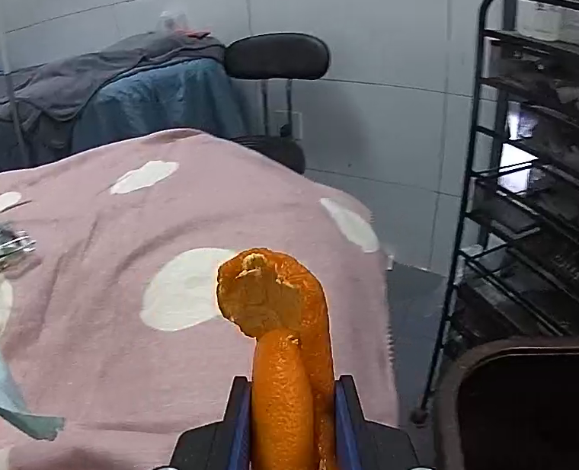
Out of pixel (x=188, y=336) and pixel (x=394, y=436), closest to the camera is pixel (x=394, y=436).
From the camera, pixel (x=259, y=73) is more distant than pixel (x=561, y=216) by 69.6 cm.
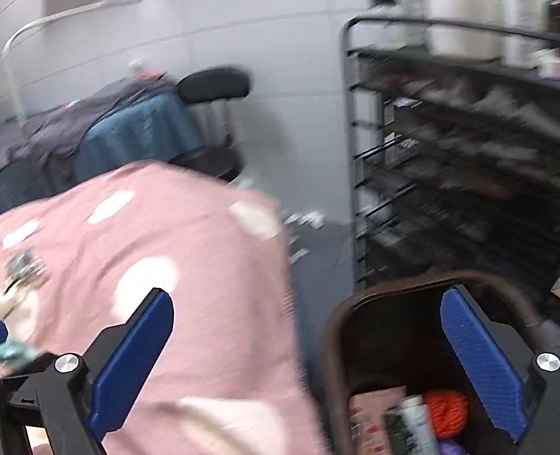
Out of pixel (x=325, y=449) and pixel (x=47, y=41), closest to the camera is pixel (x=325, y=449).
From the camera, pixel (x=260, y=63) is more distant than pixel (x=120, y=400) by 112.5 cm.
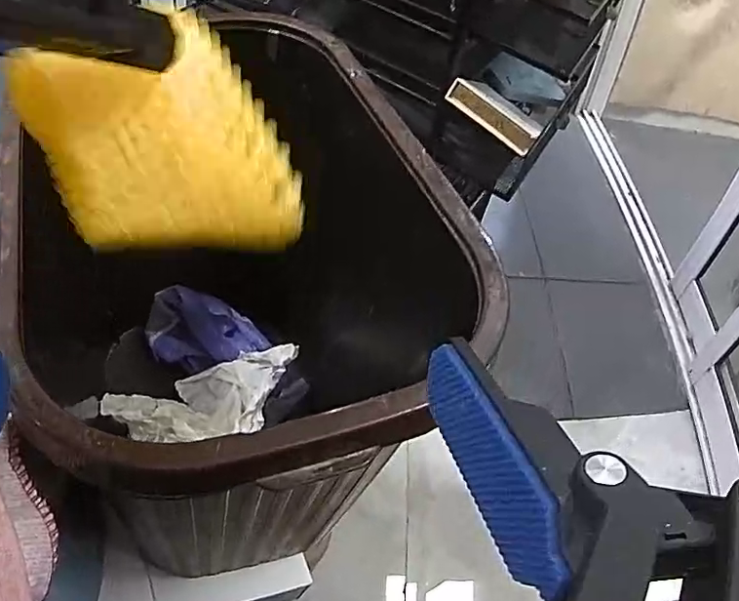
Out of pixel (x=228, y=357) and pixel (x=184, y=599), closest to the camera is pixel (x=184, y=599).
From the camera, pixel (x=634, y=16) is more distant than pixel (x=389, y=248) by 96.8 cm.
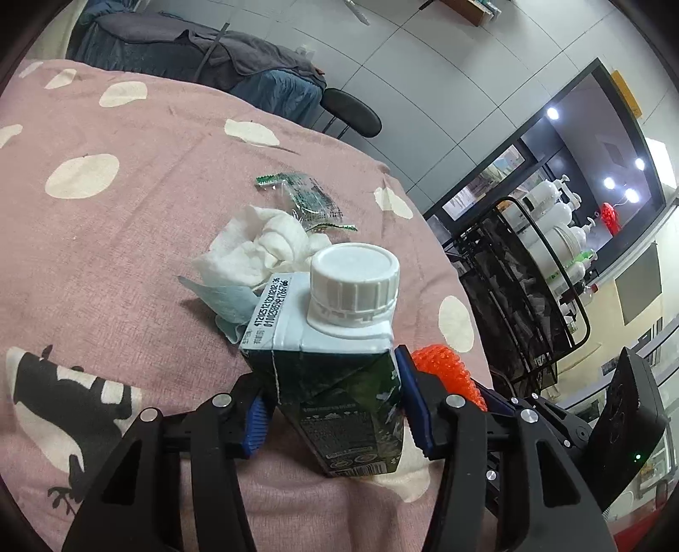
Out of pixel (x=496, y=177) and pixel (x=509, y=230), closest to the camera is pixel (x=509, y=230).
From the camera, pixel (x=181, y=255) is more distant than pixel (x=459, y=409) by 6.1 cm.
